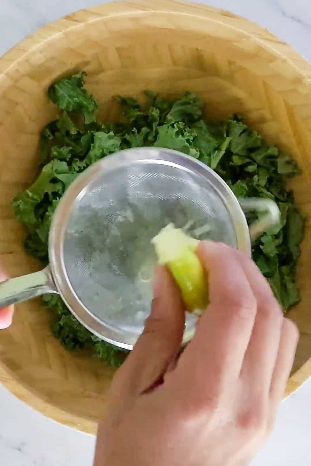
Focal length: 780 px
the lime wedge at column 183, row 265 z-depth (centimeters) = 41
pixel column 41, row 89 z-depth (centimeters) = 58
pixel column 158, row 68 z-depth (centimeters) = 60
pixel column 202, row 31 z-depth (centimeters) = 55
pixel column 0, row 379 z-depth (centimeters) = 53
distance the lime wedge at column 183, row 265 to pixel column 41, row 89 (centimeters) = 23
